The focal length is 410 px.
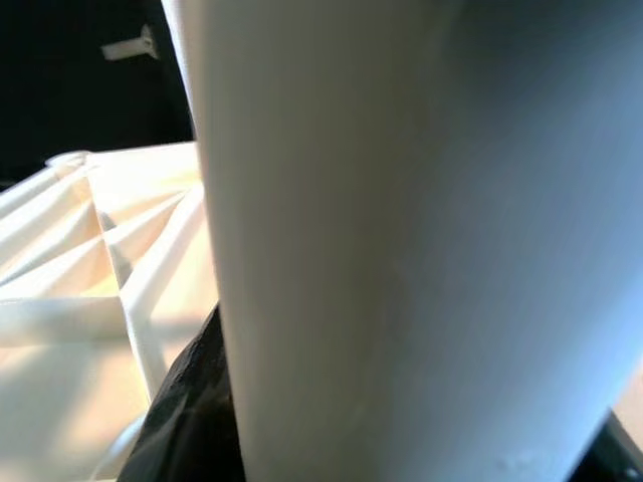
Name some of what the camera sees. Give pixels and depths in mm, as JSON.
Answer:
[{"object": "leg", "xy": [382, 251], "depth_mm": 40}]

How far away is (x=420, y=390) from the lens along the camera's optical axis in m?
0.04

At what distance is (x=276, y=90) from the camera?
0.131 ft

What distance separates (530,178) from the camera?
0.04 metres

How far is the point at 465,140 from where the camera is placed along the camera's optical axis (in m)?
0.04

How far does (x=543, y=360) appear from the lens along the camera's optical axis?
4.3cm

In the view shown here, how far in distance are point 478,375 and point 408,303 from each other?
0.01m

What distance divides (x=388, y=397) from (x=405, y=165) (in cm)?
2.6

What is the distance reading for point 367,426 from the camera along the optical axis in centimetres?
4.7

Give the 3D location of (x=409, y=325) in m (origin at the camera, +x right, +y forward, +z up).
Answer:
(0.009, 0.042, -0.009)

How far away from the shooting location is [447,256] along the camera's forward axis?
40mm

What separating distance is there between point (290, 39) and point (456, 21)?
1.5 centimetres

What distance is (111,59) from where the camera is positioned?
0.78m

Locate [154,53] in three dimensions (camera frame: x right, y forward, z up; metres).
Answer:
(-0.312, 0.757, 0.341)
